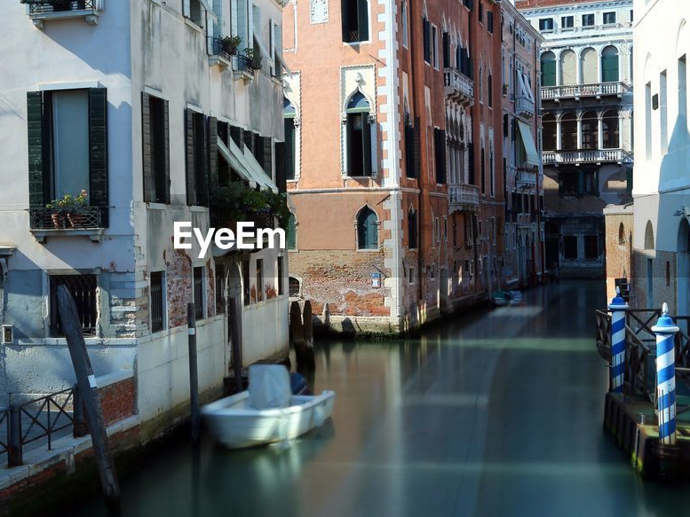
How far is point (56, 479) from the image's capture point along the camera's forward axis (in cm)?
920

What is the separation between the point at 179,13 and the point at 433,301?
581 inches

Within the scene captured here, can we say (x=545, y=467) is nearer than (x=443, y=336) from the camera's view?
Yes

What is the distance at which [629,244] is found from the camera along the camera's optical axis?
66.1 feet

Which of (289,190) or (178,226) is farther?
(289,190)

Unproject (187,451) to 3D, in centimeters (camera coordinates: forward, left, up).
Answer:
(1209, 193, -237)

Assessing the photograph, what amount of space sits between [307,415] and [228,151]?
4216 mm

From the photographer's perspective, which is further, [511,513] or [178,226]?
[178,226]

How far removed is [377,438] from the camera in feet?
43.6

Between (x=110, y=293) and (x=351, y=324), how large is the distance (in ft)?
41.2

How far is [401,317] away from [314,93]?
5.64 m

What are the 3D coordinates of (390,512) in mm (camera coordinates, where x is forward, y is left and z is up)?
(9939, -451, -2542)

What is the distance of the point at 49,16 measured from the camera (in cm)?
1097

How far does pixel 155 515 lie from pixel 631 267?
491 inches

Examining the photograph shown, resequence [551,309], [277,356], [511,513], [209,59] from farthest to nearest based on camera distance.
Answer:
[551,309] > [277,356] > [209,59] > [511,513]

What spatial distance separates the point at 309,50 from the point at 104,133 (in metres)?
12.8

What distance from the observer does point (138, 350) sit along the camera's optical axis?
11.2 meters

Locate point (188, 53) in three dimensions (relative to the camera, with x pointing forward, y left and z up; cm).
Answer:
(1304, 209, 274)

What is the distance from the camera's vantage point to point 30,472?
343 inches

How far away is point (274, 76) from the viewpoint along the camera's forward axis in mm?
17773

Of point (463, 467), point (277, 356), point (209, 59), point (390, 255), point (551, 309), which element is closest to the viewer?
point (463, 467)

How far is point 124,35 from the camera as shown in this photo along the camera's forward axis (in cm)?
1101

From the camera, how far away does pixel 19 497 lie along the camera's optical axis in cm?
853
